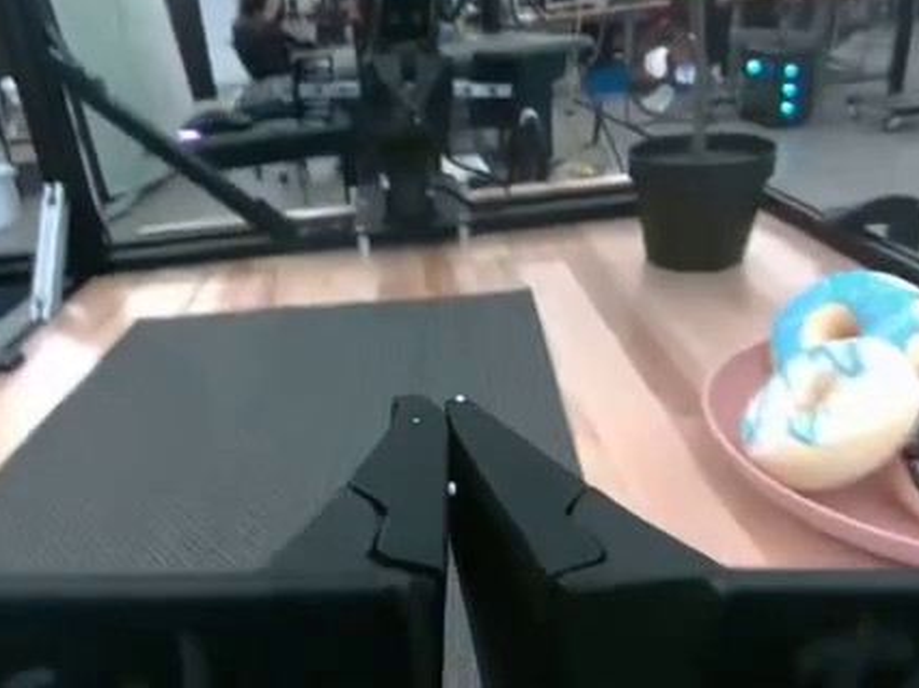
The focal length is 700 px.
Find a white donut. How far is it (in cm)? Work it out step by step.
Location: (831, 417)
Edge pixels: (777, 477), (895, 348)
Span in the image = sqrt((895 - 777)^2 + (477 - 348)^2) = 175 px
Real span: about 7.8 cm
Distance from the camera = focal length * real span / span in the image = 700 * 7.8 / 175 = 31.2 cm
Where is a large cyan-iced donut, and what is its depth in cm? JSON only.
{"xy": [863, 303], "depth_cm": 37.6}
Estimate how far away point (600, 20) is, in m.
3.499
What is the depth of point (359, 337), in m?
0.550
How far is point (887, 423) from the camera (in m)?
0.290
